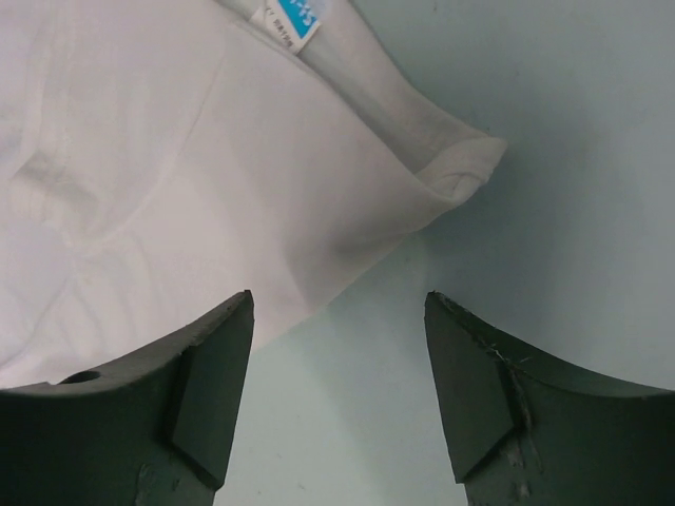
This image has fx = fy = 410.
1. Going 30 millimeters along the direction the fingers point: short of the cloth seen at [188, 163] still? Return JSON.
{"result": true}
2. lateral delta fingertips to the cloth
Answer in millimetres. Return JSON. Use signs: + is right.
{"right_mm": -73}
